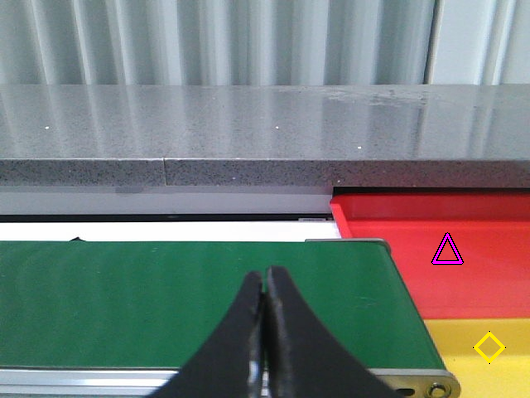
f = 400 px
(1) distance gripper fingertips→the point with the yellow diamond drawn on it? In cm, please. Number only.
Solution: 29.6
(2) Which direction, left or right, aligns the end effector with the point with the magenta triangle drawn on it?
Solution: right
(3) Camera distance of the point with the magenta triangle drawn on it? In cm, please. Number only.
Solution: 48.7
